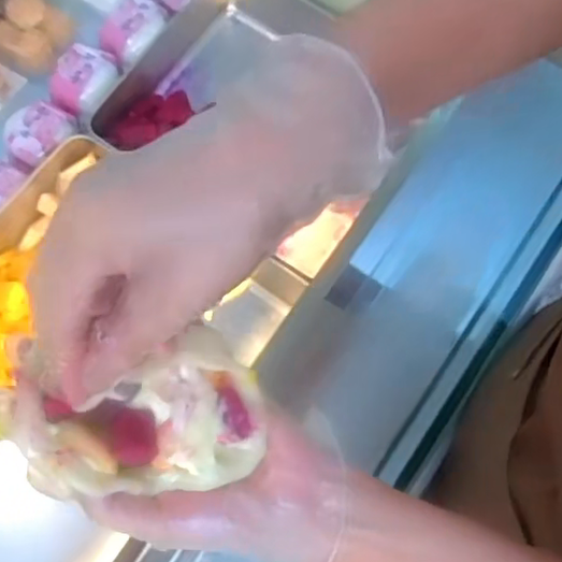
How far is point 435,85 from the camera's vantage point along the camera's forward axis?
314 millimetres

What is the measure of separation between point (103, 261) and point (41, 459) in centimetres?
10.8

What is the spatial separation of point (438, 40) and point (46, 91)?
0.681m

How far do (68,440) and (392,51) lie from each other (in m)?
0.214

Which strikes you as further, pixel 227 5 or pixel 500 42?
pixel 227 5

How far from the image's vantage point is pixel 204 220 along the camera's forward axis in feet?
0.830

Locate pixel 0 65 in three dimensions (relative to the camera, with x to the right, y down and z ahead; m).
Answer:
(-0.341, -0.254, 0.861)

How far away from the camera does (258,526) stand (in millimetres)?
309

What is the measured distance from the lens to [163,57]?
890 mm

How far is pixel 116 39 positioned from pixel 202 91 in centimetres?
11.8

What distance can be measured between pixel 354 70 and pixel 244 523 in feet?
0.642

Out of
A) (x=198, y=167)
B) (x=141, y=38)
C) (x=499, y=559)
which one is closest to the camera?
(x=198, y=167)

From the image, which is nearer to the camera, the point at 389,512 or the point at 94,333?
the point at 94,333

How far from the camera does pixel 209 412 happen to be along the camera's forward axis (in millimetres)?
319

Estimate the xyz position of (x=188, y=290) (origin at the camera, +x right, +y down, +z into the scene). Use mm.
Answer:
(-36, 5, 263)

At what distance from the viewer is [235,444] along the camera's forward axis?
0.321m

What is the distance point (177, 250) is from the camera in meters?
0.256

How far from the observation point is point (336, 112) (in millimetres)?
255

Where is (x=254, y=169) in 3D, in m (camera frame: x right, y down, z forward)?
(-0.010, -0.038, 0.253)

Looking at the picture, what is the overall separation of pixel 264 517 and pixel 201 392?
0.066 m

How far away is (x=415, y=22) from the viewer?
0.287m

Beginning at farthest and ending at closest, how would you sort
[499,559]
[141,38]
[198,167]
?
[141,38] > [499,559] > [198,167]

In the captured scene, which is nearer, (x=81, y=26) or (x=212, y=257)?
(x=212, y=257)
